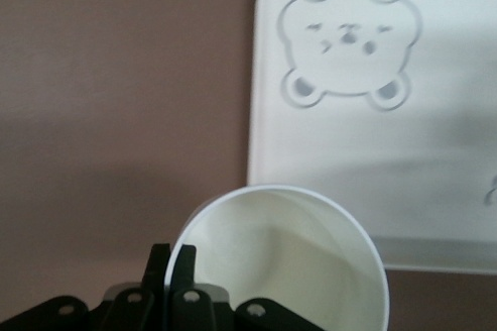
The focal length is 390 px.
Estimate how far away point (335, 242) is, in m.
0.167
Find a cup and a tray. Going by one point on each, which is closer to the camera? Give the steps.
Cup: at (279, 242), depth ~ 19.7 cm
Tray: at (385, 81), depth ~ 28.9 cm
Comparison: 19.7 < 28.9
Closer to the camera: cup
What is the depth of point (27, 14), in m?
0.301
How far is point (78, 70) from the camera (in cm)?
30.2
